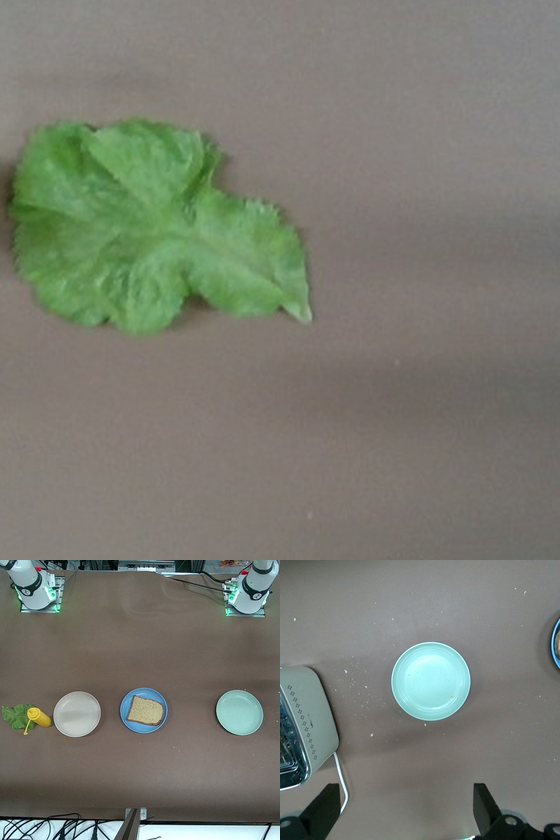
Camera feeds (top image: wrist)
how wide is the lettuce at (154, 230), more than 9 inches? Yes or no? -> No
